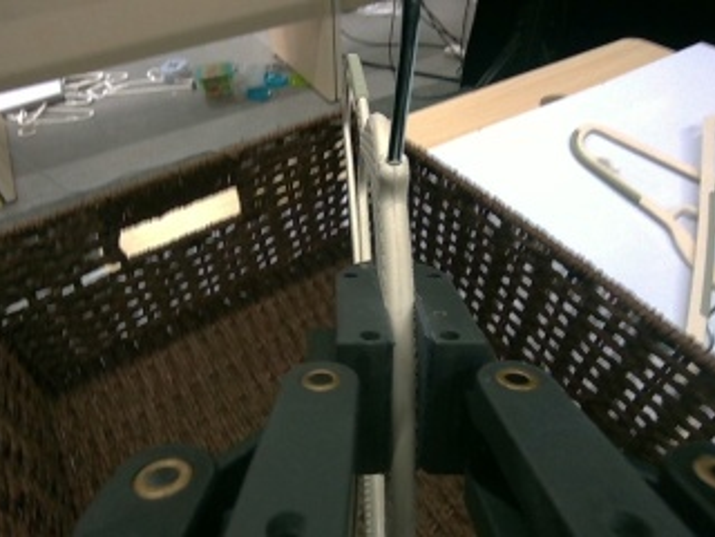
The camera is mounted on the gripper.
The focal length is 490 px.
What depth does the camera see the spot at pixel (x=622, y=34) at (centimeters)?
119.8 cm.
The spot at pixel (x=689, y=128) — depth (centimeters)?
51.9 cm.
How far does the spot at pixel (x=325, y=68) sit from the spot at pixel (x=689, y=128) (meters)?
The distance is about 1.430 m.
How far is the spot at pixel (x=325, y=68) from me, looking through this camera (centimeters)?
It's about 174.2 cm away.
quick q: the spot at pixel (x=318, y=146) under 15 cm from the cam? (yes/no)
no
